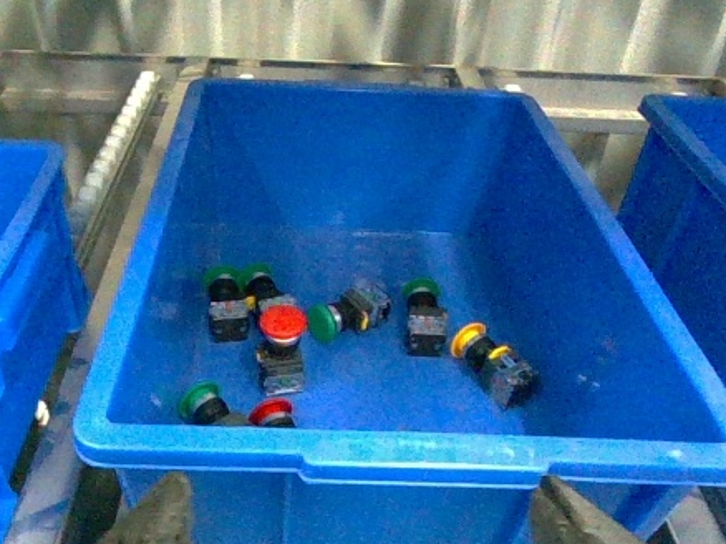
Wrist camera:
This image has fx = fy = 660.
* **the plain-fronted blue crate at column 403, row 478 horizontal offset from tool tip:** Right by 0.045 m
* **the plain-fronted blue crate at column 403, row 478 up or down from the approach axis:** Down
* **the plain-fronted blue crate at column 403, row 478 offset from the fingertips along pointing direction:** 0.171 m
